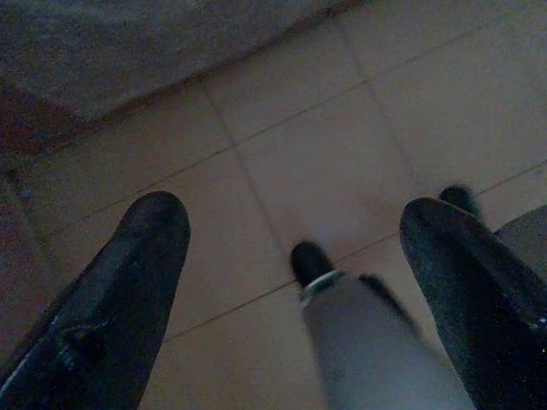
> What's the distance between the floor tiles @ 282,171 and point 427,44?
36.4 centimetres
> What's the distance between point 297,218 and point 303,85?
25.3 centimetres
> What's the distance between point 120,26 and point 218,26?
14.6 centimetres
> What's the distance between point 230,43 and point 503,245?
58.1 centimetres
